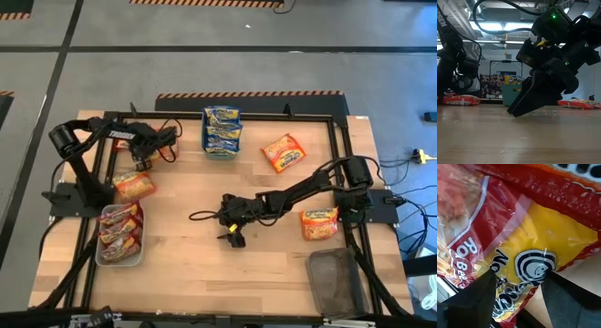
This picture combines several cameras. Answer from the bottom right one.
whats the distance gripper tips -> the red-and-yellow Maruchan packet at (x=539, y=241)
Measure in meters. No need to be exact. 0.04
